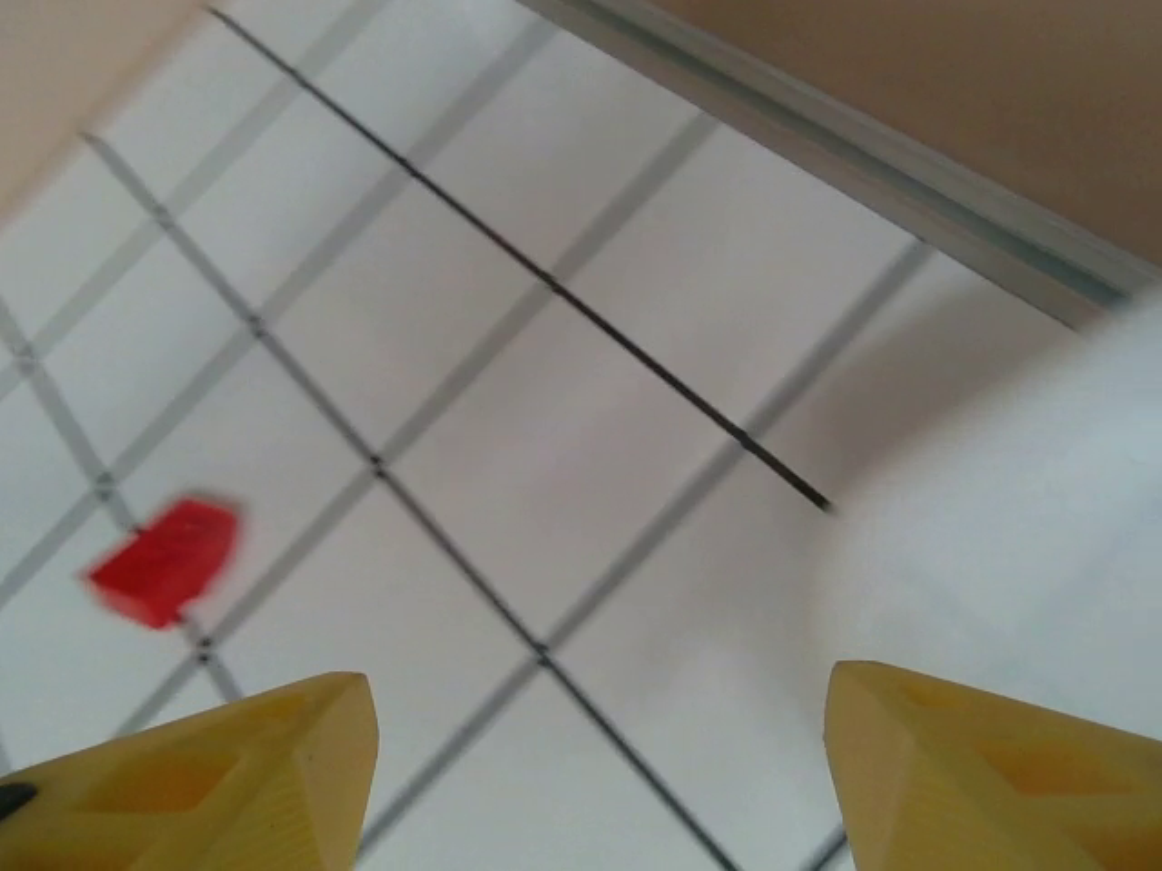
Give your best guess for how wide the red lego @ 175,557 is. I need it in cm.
3.3

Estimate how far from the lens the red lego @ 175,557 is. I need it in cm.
27.1

